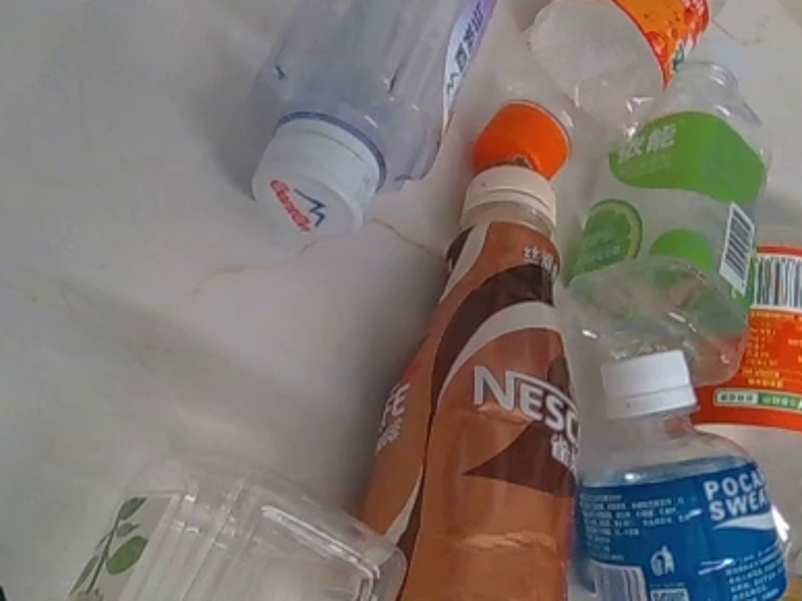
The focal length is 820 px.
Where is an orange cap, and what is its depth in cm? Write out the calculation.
Location: (523, 135)
Opposite edges: (480, 134), (569, 142)
Size in pixels = sqrt((569 - 480)**2 + (142 - 134)**2) = 89 px
Actual size ~ 3.1 cm
Depth = focal length * actual size / size in pixels = 820 * 3.1 / 89 = 28.6 cm
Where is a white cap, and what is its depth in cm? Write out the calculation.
Location: (316, 177)
Opposite edges: (264, 152), (369, 201)
Size in pixels = sqrt((369 - 264)**2 + (201 - 152)**2) = 116 px
Actual size ~ 3.0 cm
Depth = focal length * actual size / size in pixels = 820 * 3.0 / 116 = 21.2 cm
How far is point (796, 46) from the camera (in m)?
0.515
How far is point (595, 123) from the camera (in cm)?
29.8
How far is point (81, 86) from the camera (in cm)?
21.4
